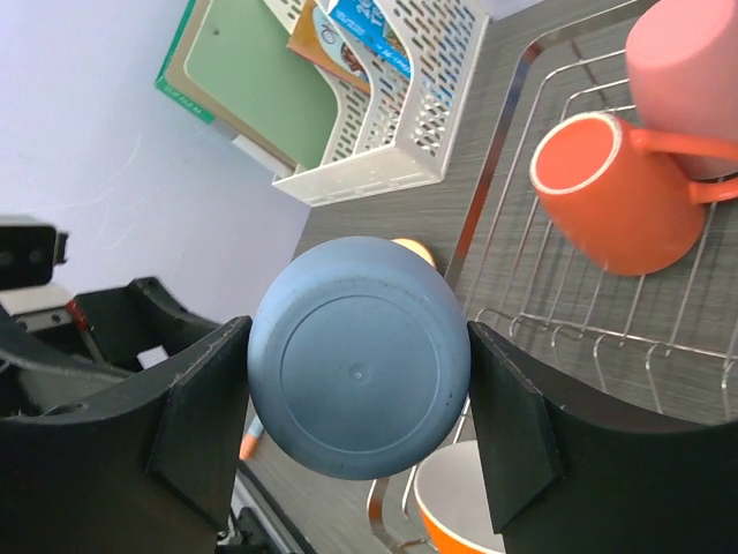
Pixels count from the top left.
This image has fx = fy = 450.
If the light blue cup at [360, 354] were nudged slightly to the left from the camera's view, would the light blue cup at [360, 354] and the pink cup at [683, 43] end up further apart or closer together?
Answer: Further apart
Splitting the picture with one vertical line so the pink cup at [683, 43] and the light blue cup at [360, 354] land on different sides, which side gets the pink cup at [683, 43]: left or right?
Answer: Right
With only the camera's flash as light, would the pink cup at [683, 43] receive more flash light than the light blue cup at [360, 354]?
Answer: No
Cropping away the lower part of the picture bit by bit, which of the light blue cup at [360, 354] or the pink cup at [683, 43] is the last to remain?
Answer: The pink cup
